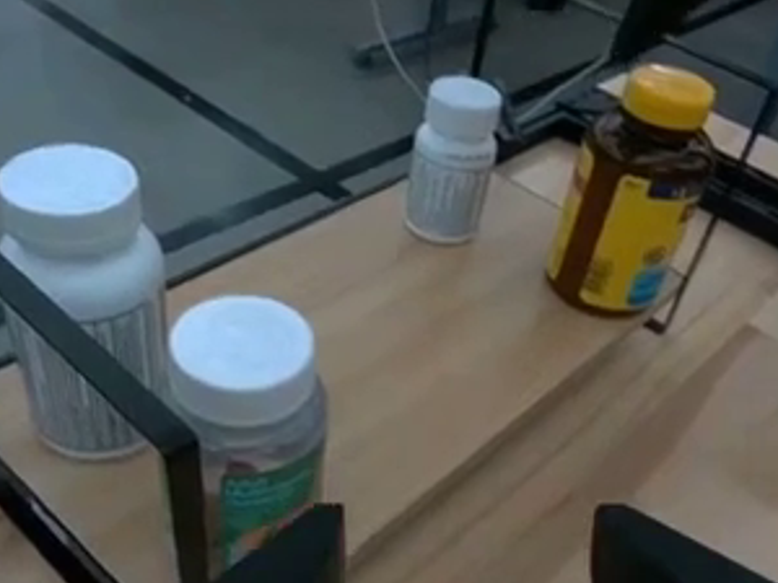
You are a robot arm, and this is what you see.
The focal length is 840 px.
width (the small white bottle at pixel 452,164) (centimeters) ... 4.9
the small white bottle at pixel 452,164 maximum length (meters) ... 0.102
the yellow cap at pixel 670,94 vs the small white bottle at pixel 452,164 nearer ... yellow cap
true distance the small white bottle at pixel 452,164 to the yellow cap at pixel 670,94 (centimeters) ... 13.4
